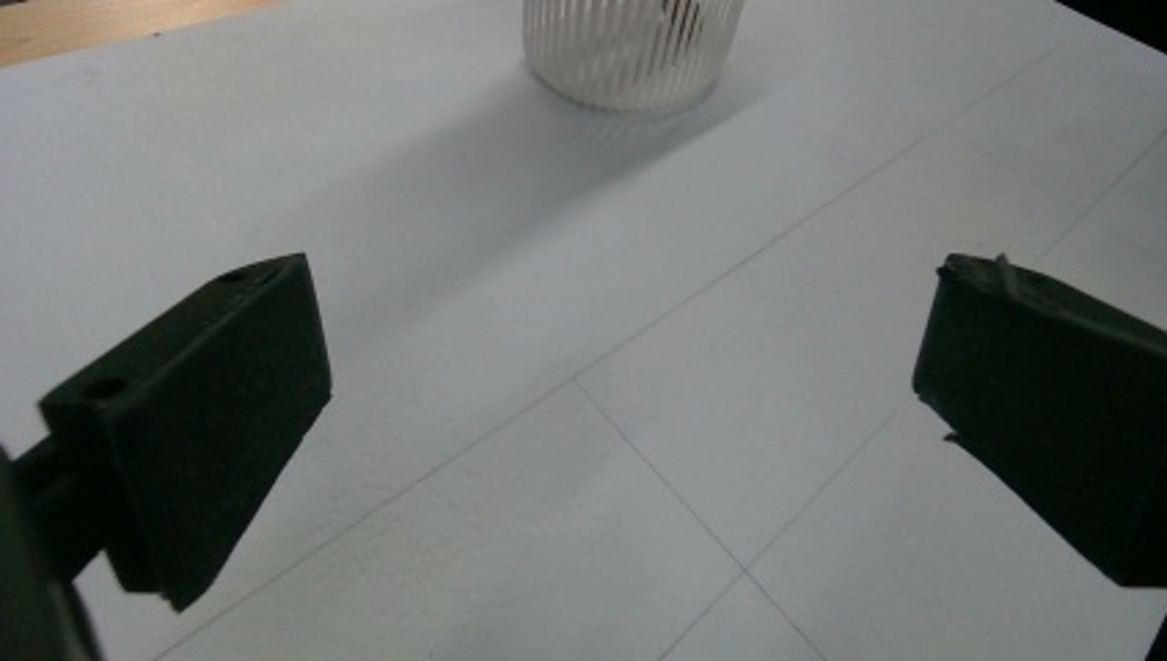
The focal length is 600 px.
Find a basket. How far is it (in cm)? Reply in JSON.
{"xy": [634, 48], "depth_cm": 29.8}
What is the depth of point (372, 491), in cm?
20.2
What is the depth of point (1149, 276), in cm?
31.7
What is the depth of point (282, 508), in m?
0.196
